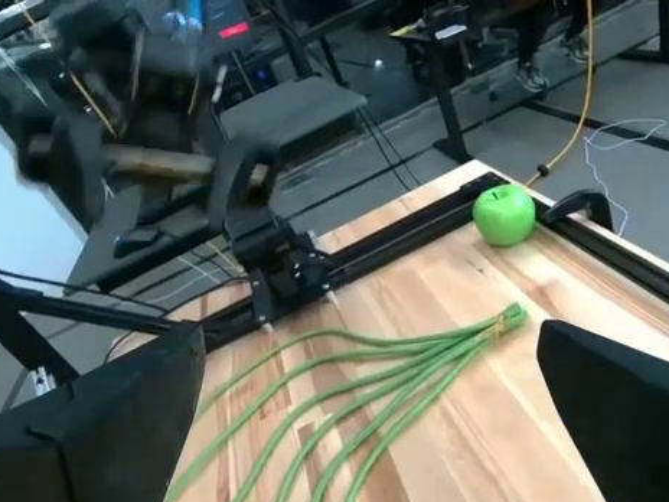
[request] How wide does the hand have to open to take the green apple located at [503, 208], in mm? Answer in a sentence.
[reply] The real-world width of the green apple located at [503, 208] is close to 77 millimeters.
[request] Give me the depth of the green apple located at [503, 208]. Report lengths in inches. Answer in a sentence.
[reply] The z-distance from the camera to the green apple located at [503, 208] is 24.2 inches.
